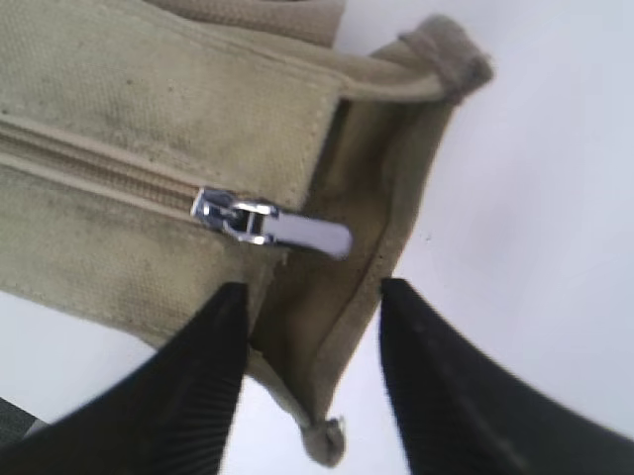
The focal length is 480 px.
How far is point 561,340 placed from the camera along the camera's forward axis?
0.968ft

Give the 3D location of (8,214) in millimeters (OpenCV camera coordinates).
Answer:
(-80, -1, 127)

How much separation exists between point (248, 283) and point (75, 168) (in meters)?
0.053

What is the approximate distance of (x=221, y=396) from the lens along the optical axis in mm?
94

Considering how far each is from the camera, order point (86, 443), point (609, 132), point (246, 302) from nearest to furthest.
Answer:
point (86, 443) → point (246, 302) → point (609, 132)

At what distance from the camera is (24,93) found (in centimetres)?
12.2

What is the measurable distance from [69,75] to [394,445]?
0.292 meters

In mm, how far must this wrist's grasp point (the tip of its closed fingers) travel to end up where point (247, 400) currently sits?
235

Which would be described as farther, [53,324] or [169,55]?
[53,324]

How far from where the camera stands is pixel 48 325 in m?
0.343

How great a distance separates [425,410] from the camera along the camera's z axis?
0.083m

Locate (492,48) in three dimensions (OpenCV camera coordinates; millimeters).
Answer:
(98, -96, 276)

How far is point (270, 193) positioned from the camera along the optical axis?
0.124 meters

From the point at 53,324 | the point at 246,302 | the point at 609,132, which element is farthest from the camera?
the point at 53,324

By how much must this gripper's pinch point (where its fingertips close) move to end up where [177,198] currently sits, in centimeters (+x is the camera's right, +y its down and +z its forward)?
(-3.5, -3.1, 0.4)

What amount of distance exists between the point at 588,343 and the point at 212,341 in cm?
27.7

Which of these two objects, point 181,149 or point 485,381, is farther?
point 181,149

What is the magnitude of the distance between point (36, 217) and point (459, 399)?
0.367 ft

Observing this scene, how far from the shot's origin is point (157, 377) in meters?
0.078

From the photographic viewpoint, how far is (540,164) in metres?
0.282

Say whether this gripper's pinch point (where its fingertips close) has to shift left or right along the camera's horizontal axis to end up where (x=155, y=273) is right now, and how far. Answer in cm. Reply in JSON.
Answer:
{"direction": "left", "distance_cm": 4.2}

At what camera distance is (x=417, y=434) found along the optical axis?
0.294 ft

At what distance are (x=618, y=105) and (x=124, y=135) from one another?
26.5 cm

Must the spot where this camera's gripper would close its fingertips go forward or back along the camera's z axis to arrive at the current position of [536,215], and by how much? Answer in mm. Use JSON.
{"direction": "forward", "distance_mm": 165}

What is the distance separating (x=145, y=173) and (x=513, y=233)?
0.231m

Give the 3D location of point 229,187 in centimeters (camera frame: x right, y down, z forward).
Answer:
(-2.3, -0.8, 12.4)
